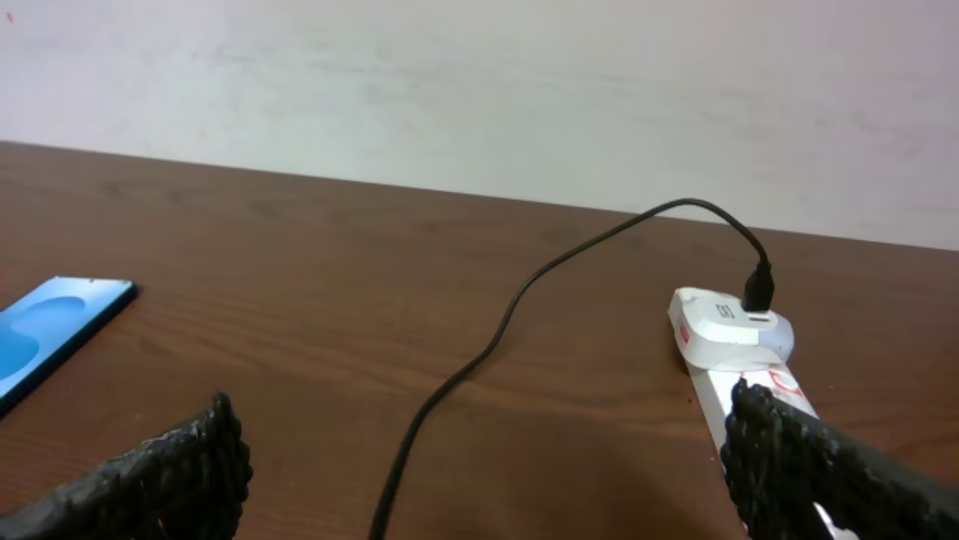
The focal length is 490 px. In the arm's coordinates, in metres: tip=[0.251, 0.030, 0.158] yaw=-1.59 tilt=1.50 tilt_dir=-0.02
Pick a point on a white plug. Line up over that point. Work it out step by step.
White plug: at (730, 339)
Spot straight below the gripper: below the image
Gap right in the image ≈ 0.167 m
Gap up in the image ≈ 0.186 m
Image right, in the arm's axes = (cos(yaw), sin(yaw)) = (cos(-1.59), sin(-1.59)) = (-0.019, -1.000)
Image up, in the arm's axes = (-sin(yaw), cos(yaw)) = (1.000, -0.019)
Move = gap right × image right + gap up × image up = 0.167 × (-0.019, -1.000) + 0.186 × (1.000, -0.019) = (0.183, -0.171) m
Target = tip + move = (0.251, 0.030) + (0.183, -0.171) = (0.434, -0.141) m
Length of the move = √(0.183² + (-0.171)²) = 0.250 m
Lined up already (within 0.02 m)? 0.250 ≥ 0.02, so no
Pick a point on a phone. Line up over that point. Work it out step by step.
Phone: at (57, 315)
Spot straight below the gripper: below the image
Gap right in the image ≈ -0.307 m
Gap up in the image ≈ 0.228 m
Image right, in the arm's axes = (cos(yaw), sin(yaw)) = (cos(-1.59), sin(-1.59)) = (-0.019, -1.000)
Image up, in the arm's axes = (-sin(yaw), cos(yaw)) = (1.000, -0.019)
Move = gap right × image right + gap up × image up = -0.307 × (-0.019, -1.000) + 0.228 × (1.000, -0.019) = (0.234, 0.303) m
Target = tip + move = (0.251, 0.030) + (0.234, 0.303) = (0.485, 0.333) m
Length of the move = √(0.234² + 0.303²) = 0.383 m
Lined up already (within 0.02 m)? 0.383 ≥ 0.02, so no
